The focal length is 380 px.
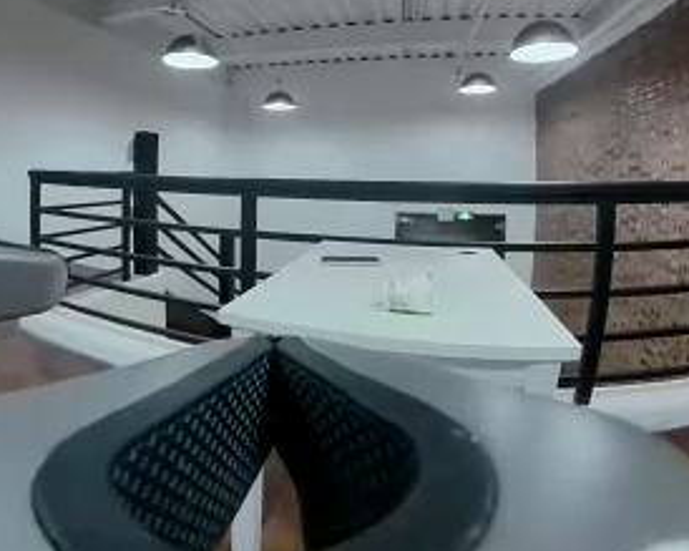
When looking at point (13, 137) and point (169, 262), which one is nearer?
point (169, 262)

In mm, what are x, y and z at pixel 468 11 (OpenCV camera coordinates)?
(1698, -3124, 3916)

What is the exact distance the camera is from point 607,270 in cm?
138.0

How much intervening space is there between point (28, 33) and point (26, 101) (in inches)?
27.37

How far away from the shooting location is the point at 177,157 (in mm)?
5142

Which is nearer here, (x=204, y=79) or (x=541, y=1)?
(x=541, y=1)

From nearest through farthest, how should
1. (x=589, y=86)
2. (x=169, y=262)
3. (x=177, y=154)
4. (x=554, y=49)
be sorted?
(x=169, y=262) < (x=554, y=49) < (x=589, y=86) < (x=177, y=154)

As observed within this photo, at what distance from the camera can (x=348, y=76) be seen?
19.575ft

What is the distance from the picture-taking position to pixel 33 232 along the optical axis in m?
1.834

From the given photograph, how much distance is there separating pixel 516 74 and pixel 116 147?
20.651 feet

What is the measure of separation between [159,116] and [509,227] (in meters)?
6.024

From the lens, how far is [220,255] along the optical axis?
434.7cm

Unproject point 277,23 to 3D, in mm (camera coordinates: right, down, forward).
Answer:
(-830, -3376, 4310)

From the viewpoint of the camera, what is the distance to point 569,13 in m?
3.775

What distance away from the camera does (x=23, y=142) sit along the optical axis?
2705mm

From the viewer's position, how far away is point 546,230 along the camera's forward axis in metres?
5.912

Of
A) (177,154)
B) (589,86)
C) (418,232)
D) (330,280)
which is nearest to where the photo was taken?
(330,280)

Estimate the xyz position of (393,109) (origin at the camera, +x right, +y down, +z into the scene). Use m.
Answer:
(0.908, -2.745, 6.032)

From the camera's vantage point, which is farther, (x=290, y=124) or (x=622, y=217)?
(x=290, y=124)

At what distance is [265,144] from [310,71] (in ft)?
5.211

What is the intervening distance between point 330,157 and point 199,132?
2318 mm

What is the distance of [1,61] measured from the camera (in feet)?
7.121

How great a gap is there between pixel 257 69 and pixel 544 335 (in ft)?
22.881
